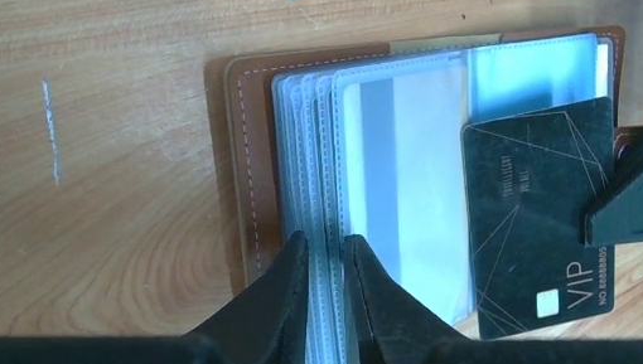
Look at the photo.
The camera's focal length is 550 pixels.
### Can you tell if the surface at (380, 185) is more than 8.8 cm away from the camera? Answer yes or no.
Yes

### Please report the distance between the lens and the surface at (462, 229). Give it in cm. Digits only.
18.1

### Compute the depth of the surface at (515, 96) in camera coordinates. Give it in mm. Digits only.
180

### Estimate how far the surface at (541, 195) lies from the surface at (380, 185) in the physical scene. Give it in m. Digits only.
0.069

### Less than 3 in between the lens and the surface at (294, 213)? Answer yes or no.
No

